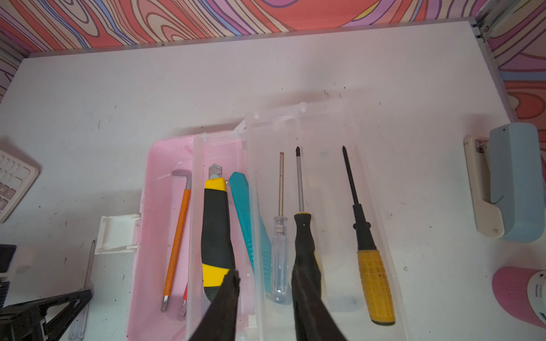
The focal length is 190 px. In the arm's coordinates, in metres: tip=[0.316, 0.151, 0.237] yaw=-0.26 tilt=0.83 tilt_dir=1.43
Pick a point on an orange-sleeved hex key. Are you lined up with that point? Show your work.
Orange-sleeved hex key: pixel (177, 242)
Going straight down, the gripper lands at: (273, 262)
Gap right in the picture ≈ -0.169 m
Gap up in the picture ≈ 0.020 m
Picture right, in the arm's axes = (cos(yaw), sin(yaw)) = (cos(-0.26), sin(-0.26)) = (0.966, -0.257)
Picture up, in the arm's axes = (-sin(yaw), cos(yaw)) = (0.257, 0.966)
Move = gap right × picture right + gap up × picture up = -0.169 × (0.966, -0.257) + 0.020 × (0.257, 0.966) = (-0.158, 0.063) m
Goal = tip + move = (0.316, 0.151) + (-0.158, 0.063) = (0.158, 0.214) m
Distance to move = √((-0.158)² + 0.063²) = 0.170 m
Lined up (within 0.02 m)? 0.170 ≥ 0.02, so no
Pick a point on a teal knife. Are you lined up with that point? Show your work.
Teal knife: pixel (242, 206)
Going straight down, the gripper lands at: (273, 262)
Gap right in the picture ≈ -0.041 m
Gap up in the picture ≈ 0.060 m
Picture right, in the arm's axes = (cos(yaw), sin(yaw)) = (cos(-0.26), sin(-0.26)) = (0.966, -0.257)
Picture up, in the arm's axes = (-sin(yaw), cos(yaw)) = (0.257, 0.966)
Move = gap right × picture right + gap up × picture up = -0.041 × (0.966, -0.257) + 0.060 × (0.257, 0.966) = (-0.024, 0.068) m
Goal = tip + move = (0.316, 0.151) + (-0.024, 0.068) = (0.292, 0.219) m
Distance to move = √((-0.024)² + 0.068²) = 0.072 m
Lined up (within 0.02 m)? 0.072 ≥ 0.02, so no
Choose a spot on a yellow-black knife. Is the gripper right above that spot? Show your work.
Yellow-black knife: pixel (215, 236)
Going straight down, the gripper lands at: (273, 262)
Gap right in the picture ≈ -0.073 m
Gap up in the picture ≈ 0.025 m
Picture right, in the arm's axes = (cos(yaw), sin(yaw)) = (cos(-0.26), sin(-0.26)) = (0.966, -0.257)
Picture up, in the arm's axes = (-sin(yaw), cos(yaw)) = (0.257, 0.966)
Move = gap right × picture right + gap up × picture up = -0.073 × (0.966, -0.257) + 0.025 × (0.257, 0.966) = (-0.064, 0.043) m
Goal = tip + move = (0.316, 0.151) + (-0.064, 0.043) = (0.252, 0.194) m
Distance to move = √((-0.064)² + 0.043²) = 0.077 m
Lined up (within 0.02 m)? 0.077 ≥ 0.02, so no
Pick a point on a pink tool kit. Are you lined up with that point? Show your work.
Pink tool kit: pixel (157, 165)
Going straight down, the gripper lands at: (273, 262)
Gap right in the picture ≈ -0.198 m
Gap up in the picture ≈ 0.134 m
Picture right, in the arm's axes = (cos(yaw), sin(yaw)) = (cos(-0.26), sin(-0.26)) = (0.966, -0.257)
Picture up, in the arm's axes = (-sin(yaw), cos(yaw)) = (0.257, 0.966)
Move = gap right × picture right + gap up × picture up = -0.198 × (0.966, -0.257) + 0.134 × (0.257, 0.966) = (-0.157, 0.180) m
Goal = tip + move = (0.316, 0.151) + (-0.157, 0.180) = (0.159, 0.331) m
Distance to move = √((-0.157)² + 0.180²) = 0.239 m
Lined up (within 0.02 m)? 0.239 ≥ 0.02, so no
